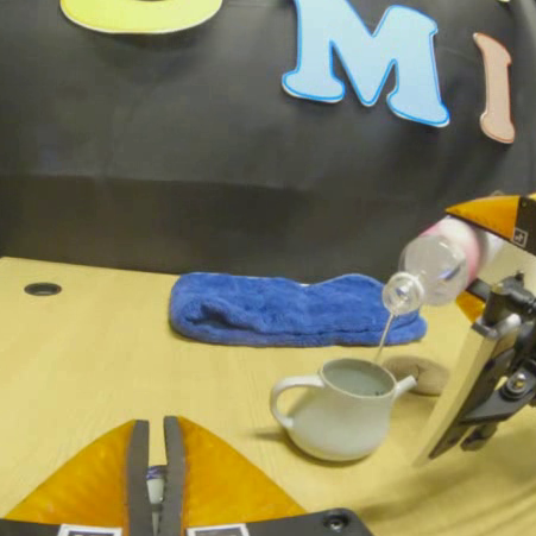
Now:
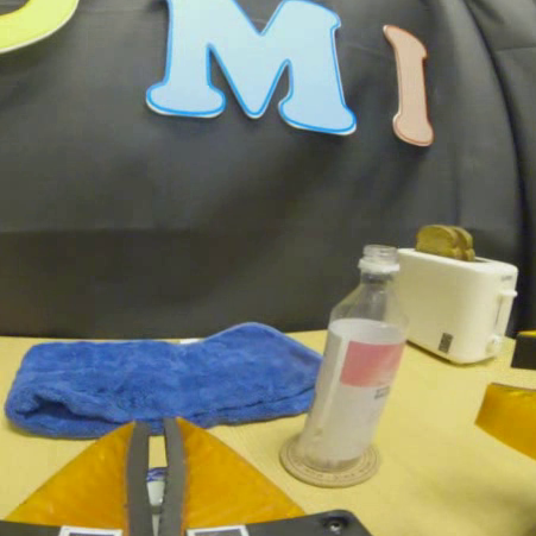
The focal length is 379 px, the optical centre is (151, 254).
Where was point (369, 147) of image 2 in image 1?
[460, 139]
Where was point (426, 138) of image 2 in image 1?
[508, 136]
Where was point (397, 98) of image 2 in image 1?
[485, 98]
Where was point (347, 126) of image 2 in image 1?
[442, 120]
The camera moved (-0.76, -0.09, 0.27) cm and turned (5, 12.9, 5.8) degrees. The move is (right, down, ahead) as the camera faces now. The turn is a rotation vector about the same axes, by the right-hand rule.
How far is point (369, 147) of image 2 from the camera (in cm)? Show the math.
Same point in image 1: (460, 139)
Lens distortion: too large to triangulate
Estimated depth ≈ 69.8 cm
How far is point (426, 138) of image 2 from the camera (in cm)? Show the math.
Same point in image 1: (508, 136)
Lens distortion: too large to triangulate
Estimated depth ≈ 64.8 cm
